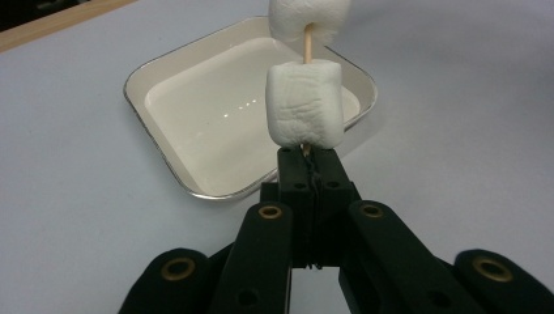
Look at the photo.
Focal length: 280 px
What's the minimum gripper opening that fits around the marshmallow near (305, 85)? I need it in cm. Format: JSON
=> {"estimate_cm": 2.6}
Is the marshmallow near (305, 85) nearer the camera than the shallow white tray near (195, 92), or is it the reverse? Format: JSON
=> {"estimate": "marshmallow"}
